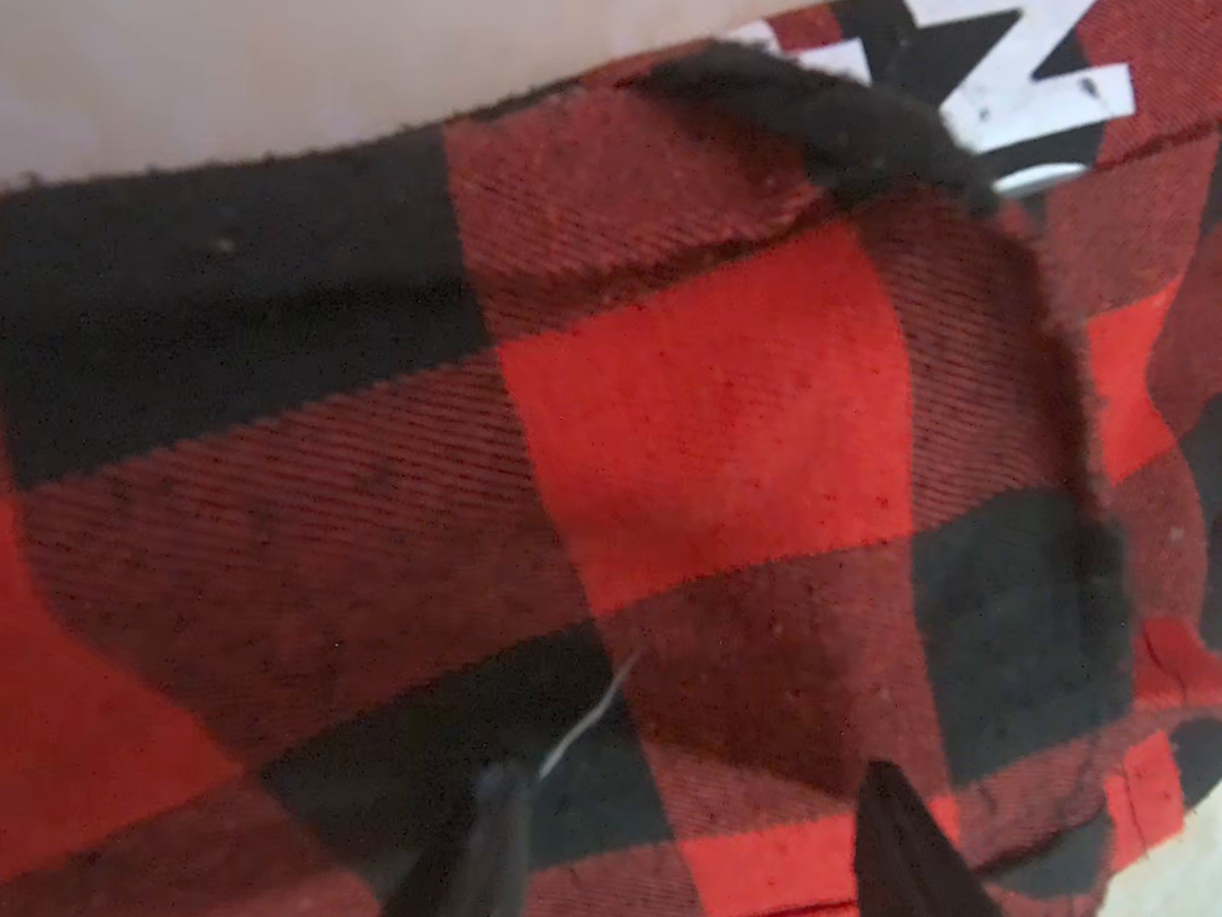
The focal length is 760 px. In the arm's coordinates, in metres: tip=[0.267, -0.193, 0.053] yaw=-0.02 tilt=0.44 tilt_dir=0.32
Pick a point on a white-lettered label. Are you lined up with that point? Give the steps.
White-lettered label: pixel (1025, 50)
Where the gripper would land: (636, 720)
Error right in the picture: about 0.067 m
Error up in the picture: about 0.085 m
Picture right, in the arm's axes = (cos(yaw), sin(yaw)) = (cos(-0.02), sin(-0.02)) = (1.000, -0.020)
Picture up, in the arm's axes = (-sin(yaw), cos(yaw)) = (0.020, 1.000)
Move = error right * picture right + error up * picture up = 0.067 * (1.000, -0.020) + 0.085 * (0.020, 1.000) = (0.069, 0.084) m
New position = tip + move = (0.267, -0.193) + (0.069, 0.084) = (0.336, -0.109) m
Length of the move = sqrt(0.069^2 + 0.084^2) = 0.109 m
Lined up (within 0.02 m)? 0.109 >= 0.02, so no
